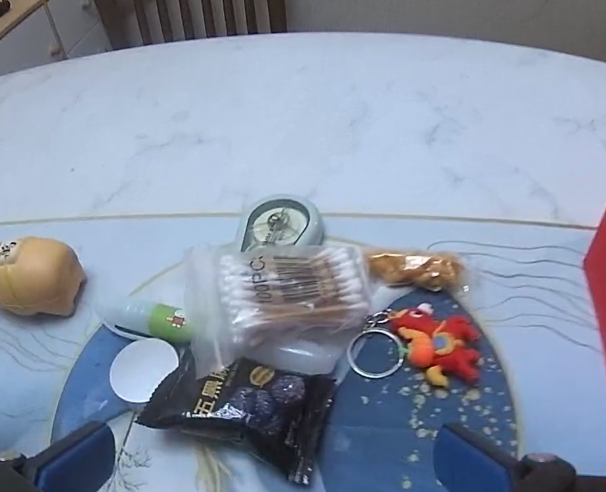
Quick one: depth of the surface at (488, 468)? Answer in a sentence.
The surface at (488, 468) appears at a camera distance of 3.8 in.

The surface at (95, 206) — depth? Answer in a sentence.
By my estimate, the surface at (95, 206) is 14.4 in from the camera.

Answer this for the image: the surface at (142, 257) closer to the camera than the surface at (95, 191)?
Yes.

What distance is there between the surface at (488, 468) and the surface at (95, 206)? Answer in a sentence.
The actual distance between the surface at (488, 468) and the surface at (95, 206) is close to 13.6 in.

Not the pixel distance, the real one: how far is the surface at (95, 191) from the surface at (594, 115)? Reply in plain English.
Straight-line distance, the surface at (95, 191) to the surface at (594, 115): 17.5 in.

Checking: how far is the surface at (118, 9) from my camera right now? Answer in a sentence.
The distance from the camera to the surface at (118, 9) is 42.3 in.

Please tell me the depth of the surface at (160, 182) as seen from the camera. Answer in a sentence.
The surface at (160, 182) has a depth from the camera of 14.9 in.

